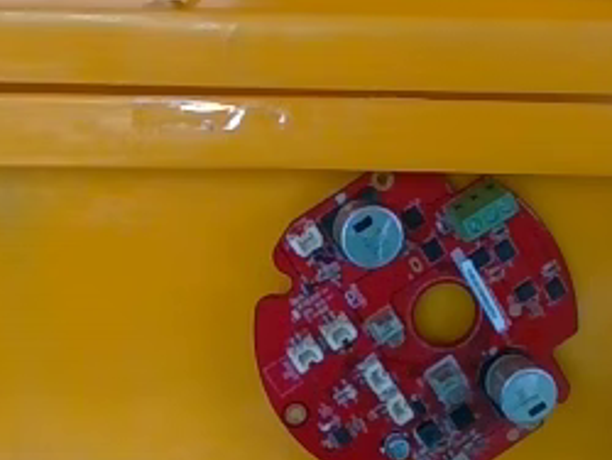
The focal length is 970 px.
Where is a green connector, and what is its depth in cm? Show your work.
Position in the image: (481, 209)
Endpoints: (450, 226), (509, 191)
Size in the image = sqrt((509 - 450)^2 + (226 - 191)^2) = 69 px
Real size ≈ 1.8 cm
Depth = focal length * real size / size in the image = 970 * 1.8 / 69 = 25.3 cm
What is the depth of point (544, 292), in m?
0.27
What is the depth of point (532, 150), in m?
0.20
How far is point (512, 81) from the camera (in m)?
0.20
